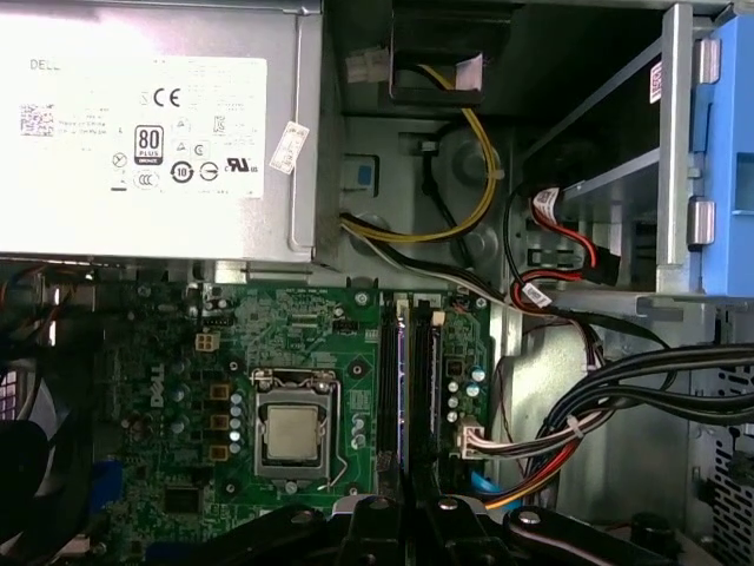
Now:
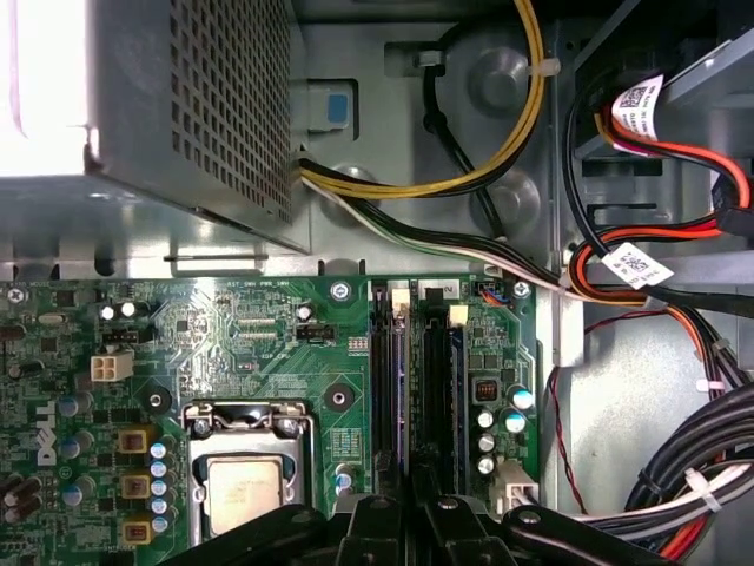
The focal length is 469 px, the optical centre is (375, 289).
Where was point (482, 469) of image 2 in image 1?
[449, 419]
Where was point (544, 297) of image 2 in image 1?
[497, 309]
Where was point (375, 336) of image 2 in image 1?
[384, 330]
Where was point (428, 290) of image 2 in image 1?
[420, 301]
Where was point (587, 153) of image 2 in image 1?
[528, 216]
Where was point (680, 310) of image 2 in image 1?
[576, 322]
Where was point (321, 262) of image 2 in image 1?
[348, 278]
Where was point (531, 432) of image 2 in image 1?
[483, 397]
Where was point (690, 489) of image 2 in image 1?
[568, 426]
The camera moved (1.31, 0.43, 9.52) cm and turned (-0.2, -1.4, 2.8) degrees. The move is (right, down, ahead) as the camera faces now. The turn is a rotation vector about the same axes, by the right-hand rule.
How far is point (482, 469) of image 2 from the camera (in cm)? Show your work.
In image 1: (449, 419)
Lens distortion: small
Corrected for the turn = (449, 419) rotated by (0.2, 1.4, -2.8) degrees = (467, 414)
Disparity in y = 414 - 469 = -55 px
Pixels from centre = 414 - 289 = 125 px
Depth = (focal length * move down - pixels from centre * move ahead) / disparity = (469 * 0.43 - 125 * 9.52) / (-55) = (201.67 - 1190) / (-55) = -988.33 / (-55) = 18.0 cm
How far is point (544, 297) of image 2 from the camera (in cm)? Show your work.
In image 1: (497, 309)
Lens distortion: small
Corrected for the turn = (497, 309) rotated by (0.2, 1.4, -2.8) degrees = (510, 301)
Disparity in x = 510 - 544 = -34 px
Pixels from centre = 510 - 375 = 135 px
Depth = (focal length * move right - pixels from centre * move ahead) / disparity = (469 * 1.31 - 135 * 9.52) / (-34) = (614.39 - 1285.2) / (-34) = -670.81 / (-34) = 19.7 cm
